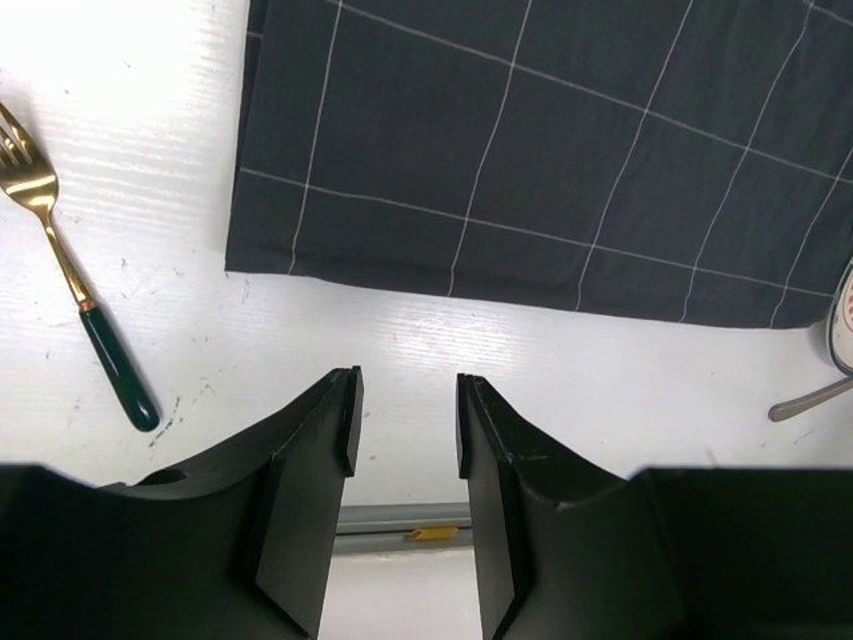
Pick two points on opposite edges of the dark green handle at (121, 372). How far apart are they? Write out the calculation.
True size ≈ 8.0 cm
Edge pixels: (90, 309), (151, 430)
Apparent size = √((151 − 90)² + (430 − 309)²) = 136 px
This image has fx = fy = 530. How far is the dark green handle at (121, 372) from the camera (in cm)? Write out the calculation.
Distance from the camera = focal length × true size ÷ apparent size = 530 × 8.0 ÷ 136 = 31.2 cm
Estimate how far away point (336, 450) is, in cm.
12.9
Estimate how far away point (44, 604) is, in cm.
3.8
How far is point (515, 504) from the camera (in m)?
0.067
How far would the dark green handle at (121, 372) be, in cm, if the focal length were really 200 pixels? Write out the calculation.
Distance from the camera = focal length × true size ÷ apparent size = 200 × 8.0 ÷ 136 = 11.8 cm
